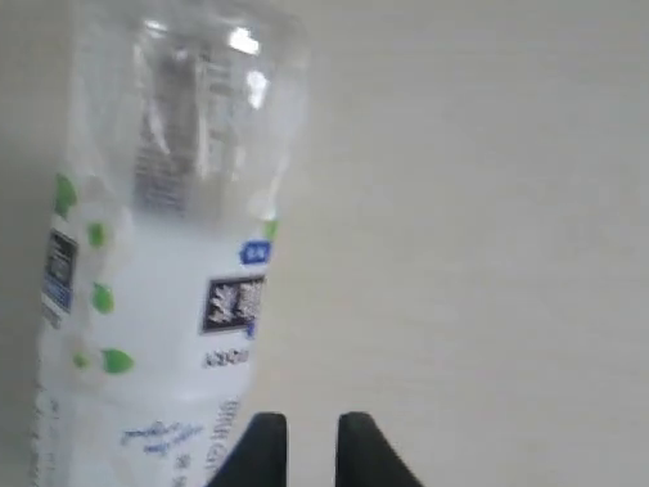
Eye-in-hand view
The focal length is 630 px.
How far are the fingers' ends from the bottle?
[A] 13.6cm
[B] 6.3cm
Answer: [B] 6.3cm
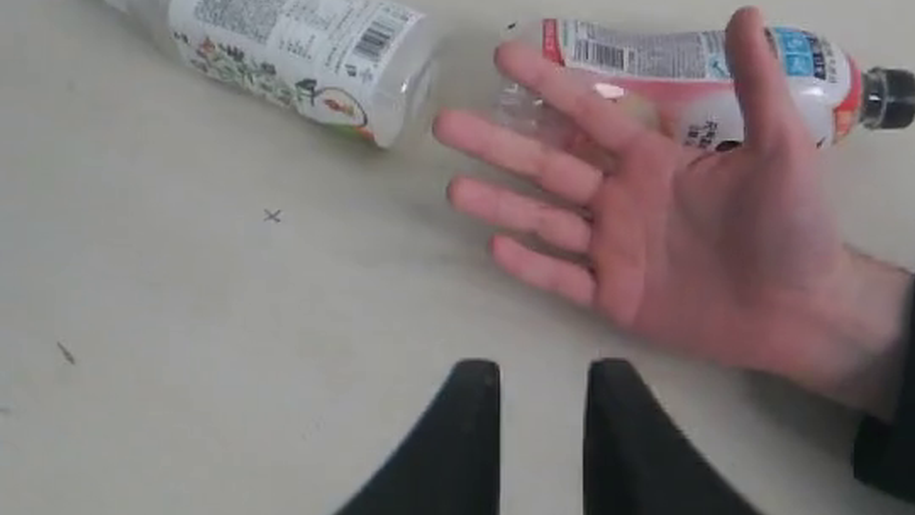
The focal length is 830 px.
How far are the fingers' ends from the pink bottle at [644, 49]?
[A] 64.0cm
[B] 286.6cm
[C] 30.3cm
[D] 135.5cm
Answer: [C] 30.3cm
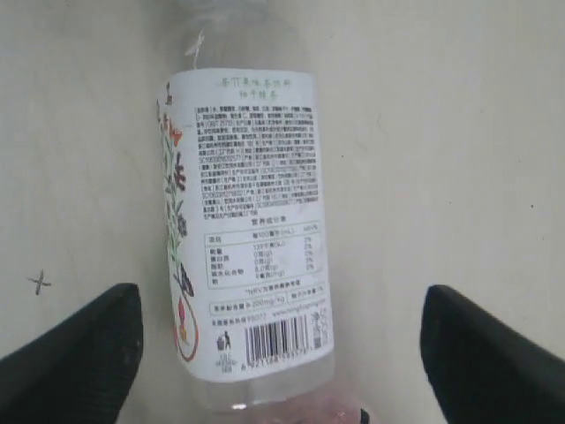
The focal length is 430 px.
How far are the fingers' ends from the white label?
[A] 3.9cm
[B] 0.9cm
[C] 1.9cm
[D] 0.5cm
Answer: [A] 3.9cm
